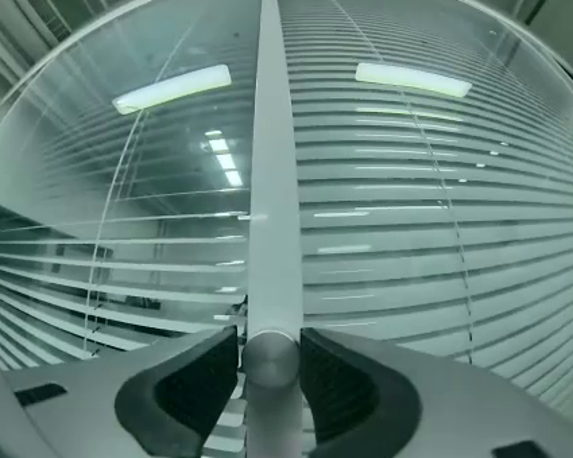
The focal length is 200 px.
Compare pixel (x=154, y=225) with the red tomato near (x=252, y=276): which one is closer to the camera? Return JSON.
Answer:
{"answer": null}
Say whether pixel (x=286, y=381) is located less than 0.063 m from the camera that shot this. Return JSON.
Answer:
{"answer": false}
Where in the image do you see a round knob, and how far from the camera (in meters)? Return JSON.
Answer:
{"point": [270, 356], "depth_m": 0.096}
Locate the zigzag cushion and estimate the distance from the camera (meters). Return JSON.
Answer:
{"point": null, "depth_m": null}
